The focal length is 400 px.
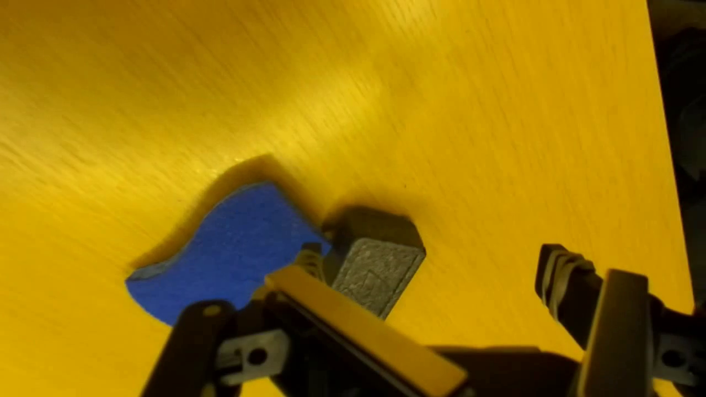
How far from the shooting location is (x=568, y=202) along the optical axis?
0.280 m

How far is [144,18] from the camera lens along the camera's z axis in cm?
17.2

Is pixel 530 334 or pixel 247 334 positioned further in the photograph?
pixel 530 334

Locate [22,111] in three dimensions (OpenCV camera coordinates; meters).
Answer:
(-0.150, -0.040, 0.183)

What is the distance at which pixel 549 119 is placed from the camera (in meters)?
0.239

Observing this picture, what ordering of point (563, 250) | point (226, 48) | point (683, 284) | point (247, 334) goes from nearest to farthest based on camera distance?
point (247, 334) → point (563, 250) → point (226, 48) → point (683, 284)

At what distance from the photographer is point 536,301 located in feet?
1.105

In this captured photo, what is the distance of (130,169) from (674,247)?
40.0cm

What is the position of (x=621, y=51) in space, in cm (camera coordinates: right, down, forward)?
(14.6, -8.2, 22.2)

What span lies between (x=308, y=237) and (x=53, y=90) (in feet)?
0.447

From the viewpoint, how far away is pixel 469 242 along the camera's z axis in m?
0.284

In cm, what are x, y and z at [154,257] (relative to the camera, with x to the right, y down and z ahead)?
(-11.9, 3.4, 24.0)

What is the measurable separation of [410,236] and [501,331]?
0.556ft

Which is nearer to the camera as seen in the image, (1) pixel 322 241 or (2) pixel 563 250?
(2) pixel 563 250

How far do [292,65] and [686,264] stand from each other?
0.370 meters

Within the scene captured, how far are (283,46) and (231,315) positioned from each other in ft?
0.431

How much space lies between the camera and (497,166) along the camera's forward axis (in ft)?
0.824

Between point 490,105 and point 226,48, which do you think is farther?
point 490,105

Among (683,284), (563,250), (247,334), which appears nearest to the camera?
(247,334)

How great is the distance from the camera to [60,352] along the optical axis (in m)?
0.268

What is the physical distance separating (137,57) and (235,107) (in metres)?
0.046

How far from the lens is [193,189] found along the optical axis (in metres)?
0.220

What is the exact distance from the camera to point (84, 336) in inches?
10.38
